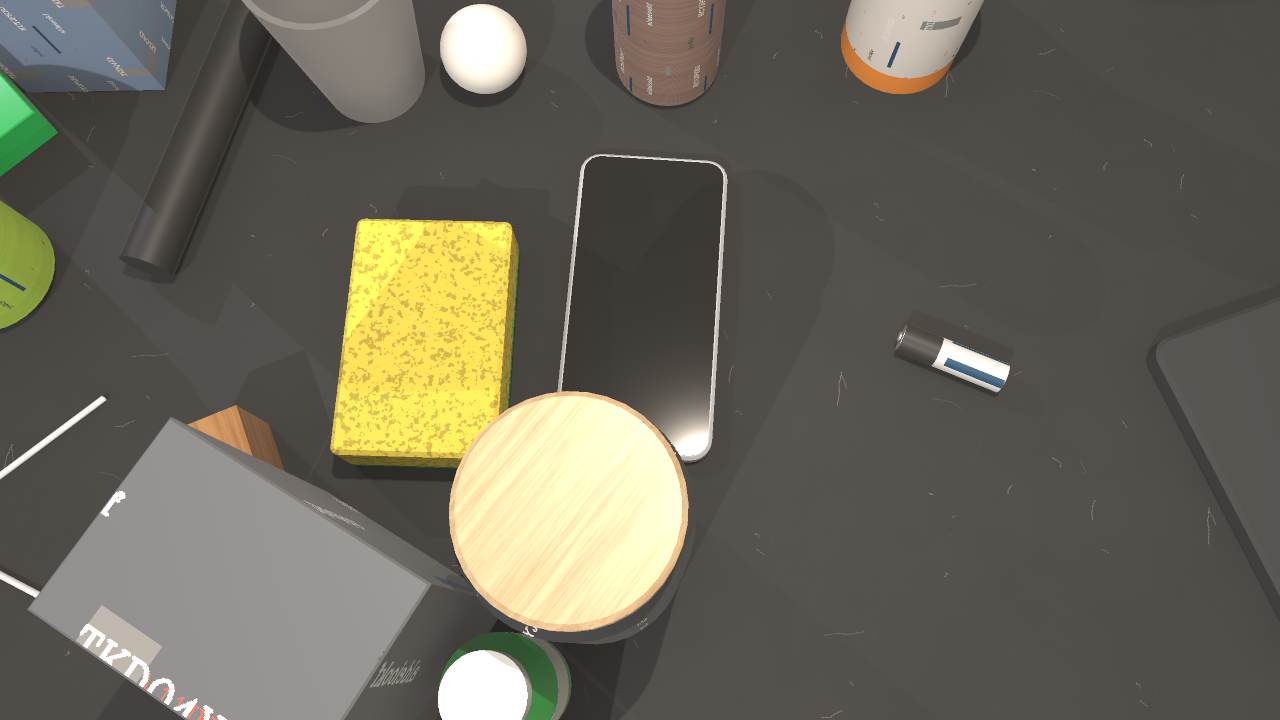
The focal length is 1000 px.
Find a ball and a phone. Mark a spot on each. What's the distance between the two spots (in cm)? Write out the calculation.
Ball: pixel (483, 49), depth ~ 47.7 cm
Phone: pixel (648, 291), depth ~ 47.4 cm
Difference in the image plane ~ 14.0 cm
Depth difference = 47.7 - 47.4 = 0.3 cm
Distance = sqrt(difference in the image plane**2 + depth difference**2) = sqrt(14.0**2 + 0.3**2) = 14.0 cm
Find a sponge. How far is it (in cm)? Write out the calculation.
Position in the image: (425, 341)
Opposite edges: (417, 468), (434, 220)
Size in the image = sqrt((434 - 417)**2 + (468 - 220)**2) = 249 px
Physical size ~ 11.4 cm
Distance from the camera = focal length * physical size / size in the image = 1000 * 11.4 / 249 = 45.8 cm
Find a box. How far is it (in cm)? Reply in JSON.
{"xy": [257, 594], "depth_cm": 29.2}
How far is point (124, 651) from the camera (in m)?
0.288
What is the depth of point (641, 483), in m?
0.305
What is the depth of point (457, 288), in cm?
44.9
